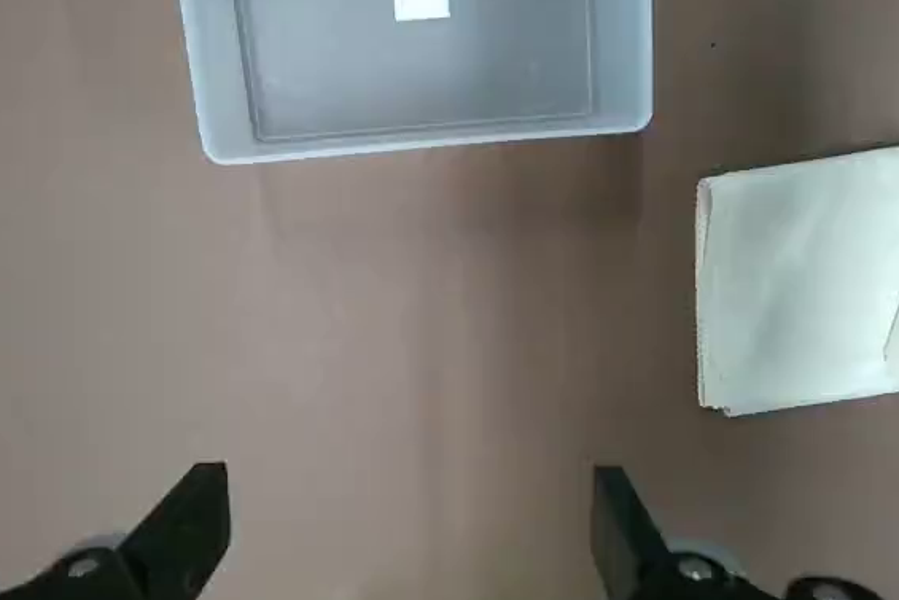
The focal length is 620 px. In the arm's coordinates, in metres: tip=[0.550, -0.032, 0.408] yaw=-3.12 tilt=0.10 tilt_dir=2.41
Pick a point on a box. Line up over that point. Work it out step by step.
Box: pixel (412, 137)
Where the gripper would land: (410, 241)
Error right in the picture ~ 0.003 m
Error up in the picture ~ 0.091 m
Picture right, in the arm's axes = (cos(yaw), sin(yaw)) = (cos(-3.12), sin(-3.12)) = (-1.000, -0.022)
Picture up, in the arm's axes = (-sin(yaw), cos(yaw)) = (0.022, -1.000)
Move = error right * picture right + error up * picture up = 0.003 * (-1.000, -0.022) + 0.091 * (0.022, -1.000) = (-0.001, -0.091) m
Goal = tip + move = (0.550, -0.032) + (-0.001, -0.091) = (0.549, -0.123) m
Distance to move = sqrt((-0.001)**2 + (-0.091)**2) = 0.091 m
Already lined up (within 0.02 m)? 0.091 >= 0.02, so no
